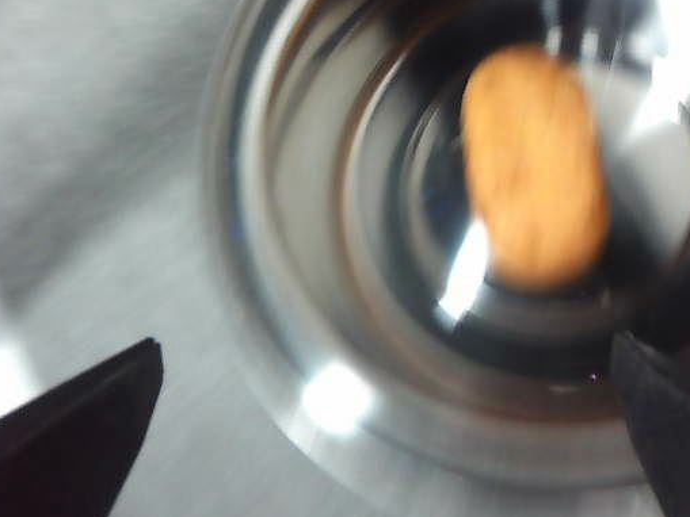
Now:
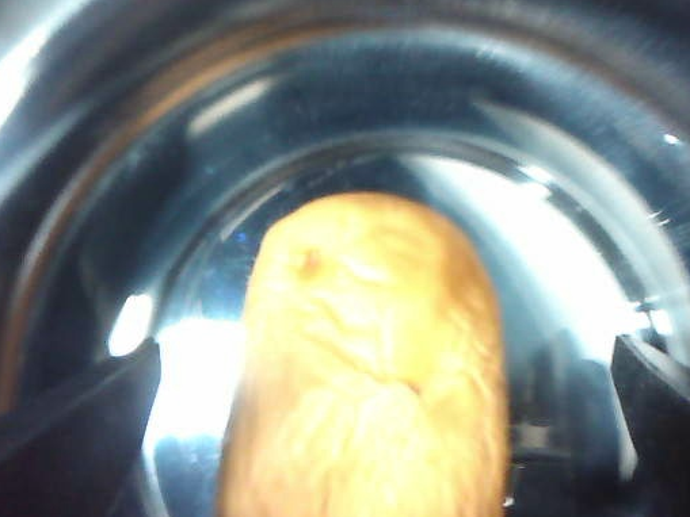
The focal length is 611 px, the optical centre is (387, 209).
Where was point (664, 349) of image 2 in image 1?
out of view
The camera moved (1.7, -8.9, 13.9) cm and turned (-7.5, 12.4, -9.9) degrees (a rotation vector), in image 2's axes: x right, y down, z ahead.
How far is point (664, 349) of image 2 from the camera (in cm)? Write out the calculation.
Match in image 1: out of view, so can't triangulate
Depth by eye ≈ 14.0 cm
